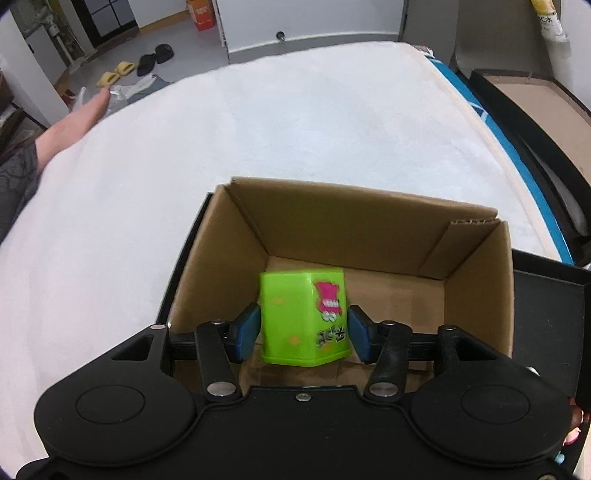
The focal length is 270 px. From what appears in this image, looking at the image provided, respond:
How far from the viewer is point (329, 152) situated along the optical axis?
274 millimetres

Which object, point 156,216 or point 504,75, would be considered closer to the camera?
point 156,216

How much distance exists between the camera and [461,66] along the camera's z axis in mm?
407

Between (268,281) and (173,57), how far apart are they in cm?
177.2

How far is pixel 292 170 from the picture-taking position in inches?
10.54

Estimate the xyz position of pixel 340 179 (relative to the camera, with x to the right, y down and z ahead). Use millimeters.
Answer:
(36, -63, 260)

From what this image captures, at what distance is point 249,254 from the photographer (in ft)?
0.60

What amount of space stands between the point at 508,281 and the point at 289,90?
330 millimetres

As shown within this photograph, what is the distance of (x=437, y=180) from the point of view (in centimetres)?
25.2

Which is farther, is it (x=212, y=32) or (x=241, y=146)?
(x=212, y=32)

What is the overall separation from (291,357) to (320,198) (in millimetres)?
81

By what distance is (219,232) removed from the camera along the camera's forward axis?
14.6cm

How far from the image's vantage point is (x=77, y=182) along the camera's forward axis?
296 mm

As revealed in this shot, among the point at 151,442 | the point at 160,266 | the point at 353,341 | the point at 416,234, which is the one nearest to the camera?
the point at 151,442

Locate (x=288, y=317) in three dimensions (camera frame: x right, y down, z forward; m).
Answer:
(-0.007, 0.035, 0.129)

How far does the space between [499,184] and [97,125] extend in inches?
23.63

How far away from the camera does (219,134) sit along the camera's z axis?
0.30 metres

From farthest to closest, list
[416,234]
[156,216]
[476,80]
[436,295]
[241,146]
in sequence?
[476,80]
[241,146]
[156,216]
[436,295]
[416,234]

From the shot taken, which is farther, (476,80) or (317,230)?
(476,80)

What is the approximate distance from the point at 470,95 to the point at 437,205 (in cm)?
32.9

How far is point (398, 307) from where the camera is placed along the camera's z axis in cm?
19.3

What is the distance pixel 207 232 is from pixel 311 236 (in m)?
0.07

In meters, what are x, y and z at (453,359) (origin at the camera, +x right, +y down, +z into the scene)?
(0.043, 0.033, 0.065)
